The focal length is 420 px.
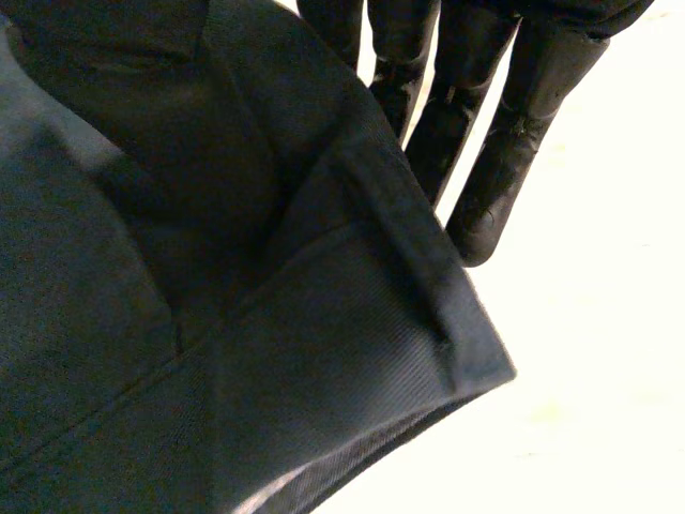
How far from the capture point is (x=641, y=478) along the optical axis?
45.4cm

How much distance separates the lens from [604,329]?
0.467 m

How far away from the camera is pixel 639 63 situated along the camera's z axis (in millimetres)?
464

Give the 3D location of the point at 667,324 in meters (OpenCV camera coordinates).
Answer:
(0.354, 0.077, 0.450)

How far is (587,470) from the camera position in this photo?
469 mm

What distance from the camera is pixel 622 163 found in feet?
1.530

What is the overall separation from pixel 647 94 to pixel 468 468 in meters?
0.474

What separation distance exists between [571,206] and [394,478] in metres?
0.370

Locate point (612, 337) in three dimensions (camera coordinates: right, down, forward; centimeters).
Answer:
(30.5, 9.4, 46.5)

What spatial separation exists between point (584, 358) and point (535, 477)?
150mm

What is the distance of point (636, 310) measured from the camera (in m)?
0.459

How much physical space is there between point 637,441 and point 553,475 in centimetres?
9.6

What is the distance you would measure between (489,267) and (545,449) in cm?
21.8

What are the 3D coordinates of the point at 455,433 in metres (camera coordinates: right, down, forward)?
(0.142, 0.219, 0.511)

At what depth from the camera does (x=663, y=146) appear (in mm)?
455

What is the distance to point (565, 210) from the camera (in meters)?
0.482

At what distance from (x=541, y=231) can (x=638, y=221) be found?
0.327ft

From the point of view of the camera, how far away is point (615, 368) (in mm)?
463
